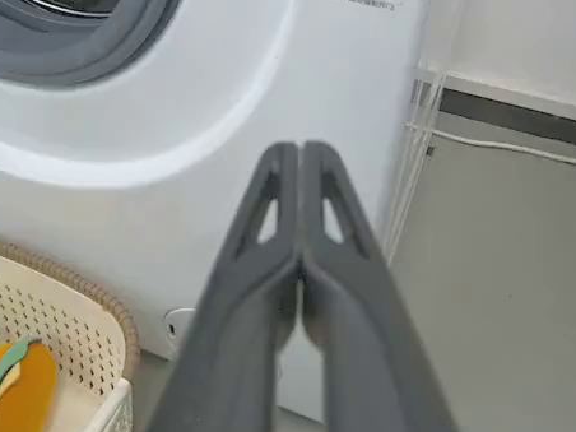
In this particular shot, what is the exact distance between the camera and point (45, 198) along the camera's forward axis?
0.510 metres

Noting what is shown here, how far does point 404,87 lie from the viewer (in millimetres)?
312

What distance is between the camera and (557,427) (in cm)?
63.3

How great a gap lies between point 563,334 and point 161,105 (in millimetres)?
520

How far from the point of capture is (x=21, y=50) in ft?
1.443

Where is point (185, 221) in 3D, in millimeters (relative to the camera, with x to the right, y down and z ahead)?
(-75, 3, 456)

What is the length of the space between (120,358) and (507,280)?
0.449 meters

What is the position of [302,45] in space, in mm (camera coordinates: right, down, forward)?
(7, -88, 315)

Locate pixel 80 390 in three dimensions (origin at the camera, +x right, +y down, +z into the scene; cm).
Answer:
(-19.9, 16.4, 62.0)

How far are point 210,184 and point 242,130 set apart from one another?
0.194ft

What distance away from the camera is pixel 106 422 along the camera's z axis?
1.461 ft

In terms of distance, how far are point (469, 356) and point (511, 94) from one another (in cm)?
39.5

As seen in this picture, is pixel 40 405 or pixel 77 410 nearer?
pixel 40 405

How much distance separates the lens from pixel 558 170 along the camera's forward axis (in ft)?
2.881

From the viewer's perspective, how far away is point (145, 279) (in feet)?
1.751

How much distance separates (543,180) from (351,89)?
62.8 cm

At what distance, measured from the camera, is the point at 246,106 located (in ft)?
1.199

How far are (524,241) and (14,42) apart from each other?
0.623m

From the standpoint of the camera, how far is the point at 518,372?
672 millimetres
